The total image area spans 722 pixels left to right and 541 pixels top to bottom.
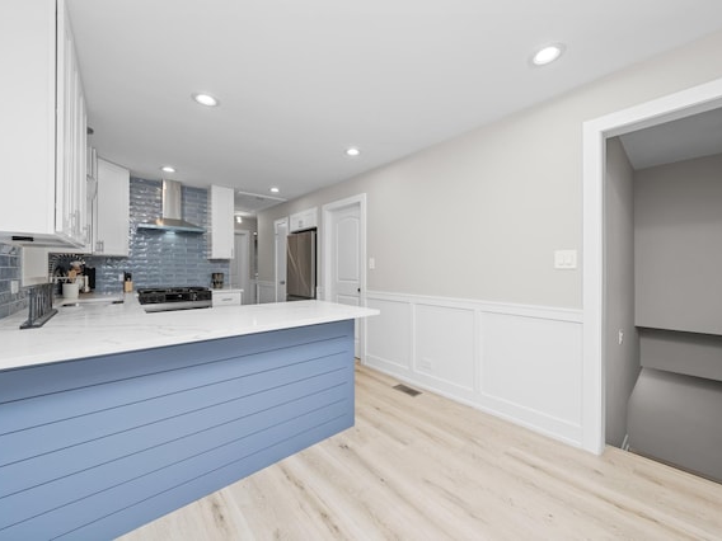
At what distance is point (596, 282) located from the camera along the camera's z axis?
196cm

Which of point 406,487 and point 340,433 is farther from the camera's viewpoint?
point 340,433

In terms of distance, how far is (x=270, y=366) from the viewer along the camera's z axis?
1.92m

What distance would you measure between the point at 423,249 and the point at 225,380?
2178 millimetres

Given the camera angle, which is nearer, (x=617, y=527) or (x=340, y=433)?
(x=617, y=527)

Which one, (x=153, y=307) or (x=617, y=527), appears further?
(x=153, y=307)

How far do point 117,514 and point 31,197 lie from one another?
4.76 feet

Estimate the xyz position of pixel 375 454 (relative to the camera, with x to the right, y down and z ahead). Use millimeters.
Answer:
(102, 1231, 2048)

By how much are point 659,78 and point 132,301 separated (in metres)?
4.58

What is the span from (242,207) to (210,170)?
2.33m

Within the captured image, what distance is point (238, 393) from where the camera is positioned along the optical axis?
70.6 inches

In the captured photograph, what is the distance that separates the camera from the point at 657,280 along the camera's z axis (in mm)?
3676

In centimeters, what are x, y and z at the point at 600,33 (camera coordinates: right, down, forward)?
(126, -125, 157)

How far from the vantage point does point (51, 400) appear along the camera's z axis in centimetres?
128

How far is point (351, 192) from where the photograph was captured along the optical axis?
4.14 m

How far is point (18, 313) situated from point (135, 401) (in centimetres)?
155

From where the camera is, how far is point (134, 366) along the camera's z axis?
1.47 meters

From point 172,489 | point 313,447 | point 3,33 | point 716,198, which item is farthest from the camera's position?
point 716,198

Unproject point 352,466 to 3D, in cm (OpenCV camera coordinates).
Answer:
(-5, 123, 192)

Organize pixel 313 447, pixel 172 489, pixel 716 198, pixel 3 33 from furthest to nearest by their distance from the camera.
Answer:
pixel 716 198 → pixel 313 447 → pixel 172 489 → pixel 3 33

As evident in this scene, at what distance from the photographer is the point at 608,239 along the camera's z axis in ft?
8.34

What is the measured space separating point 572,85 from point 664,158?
249cm

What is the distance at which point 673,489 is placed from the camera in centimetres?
166
